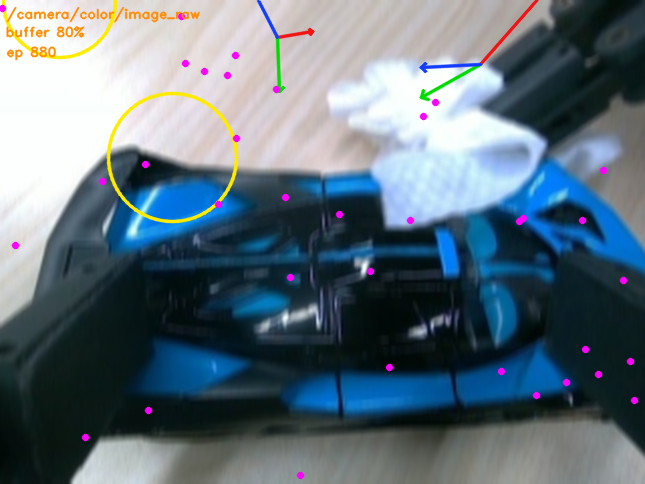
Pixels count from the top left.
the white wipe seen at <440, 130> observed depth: 12.2 cm
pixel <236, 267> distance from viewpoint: 9.6 cm
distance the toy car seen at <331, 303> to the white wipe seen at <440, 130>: 6.1 cm
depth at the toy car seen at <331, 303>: 9.3 cm
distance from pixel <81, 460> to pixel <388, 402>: 5.7 cm
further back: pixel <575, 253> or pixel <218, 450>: Pixel <218, 450>
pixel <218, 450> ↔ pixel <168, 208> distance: 6.1 cm
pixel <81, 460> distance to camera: 6.3 cm
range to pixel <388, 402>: 9.1 cm
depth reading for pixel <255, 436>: 10.8 cm
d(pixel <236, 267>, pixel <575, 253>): 6.7 cm
